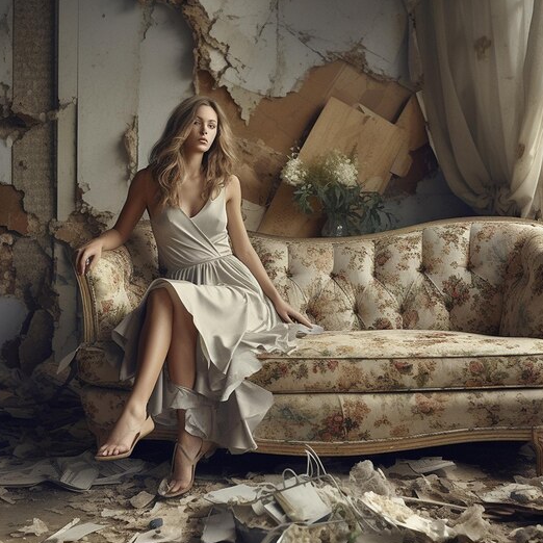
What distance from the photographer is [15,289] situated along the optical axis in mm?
3897

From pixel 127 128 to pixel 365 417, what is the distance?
7.46 ft

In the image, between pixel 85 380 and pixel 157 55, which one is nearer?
pixel 85 380

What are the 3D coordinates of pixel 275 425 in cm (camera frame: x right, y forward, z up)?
(1, 244, -56)

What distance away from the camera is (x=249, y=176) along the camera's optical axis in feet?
12.6

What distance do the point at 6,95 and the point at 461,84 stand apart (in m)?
2.56

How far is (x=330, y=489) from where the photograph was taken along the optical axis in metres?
1.98

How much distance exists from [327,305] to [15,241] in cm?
192

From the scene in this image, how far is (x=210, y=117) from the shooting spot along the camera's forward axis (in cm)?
285

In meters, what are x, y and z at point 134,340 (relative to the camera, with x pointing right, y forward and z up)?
(-0.49, 2.44, -0.25)

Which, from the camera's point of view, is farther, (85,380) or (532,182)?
(532,182)

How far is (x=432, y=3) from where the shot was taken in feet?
12.2

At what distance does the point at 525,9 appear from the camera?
10.7 ft

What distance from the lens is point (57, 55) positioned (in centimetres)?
382

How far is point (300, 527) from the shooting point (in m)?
1.77

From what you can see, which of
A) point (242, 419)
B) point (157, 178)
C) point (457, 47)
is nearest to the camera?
point (242, 419)

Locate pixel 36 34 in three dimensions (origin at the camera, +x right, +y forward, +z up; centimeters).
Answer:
(-134, 384, 135)

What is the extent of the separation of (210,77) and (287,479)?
7.85 ft

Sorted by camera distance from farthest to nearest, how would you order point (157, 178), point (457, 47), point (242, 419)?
point (457, 47)
point (157, 178)
point (242, 419)

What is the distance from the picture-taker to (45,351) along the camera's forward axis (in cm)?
391

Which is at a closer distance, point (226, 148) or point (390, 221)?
point (226, 148)

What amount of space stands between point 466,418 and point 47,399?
2363 mm

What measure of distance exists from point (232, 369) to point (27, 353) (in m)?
2.04
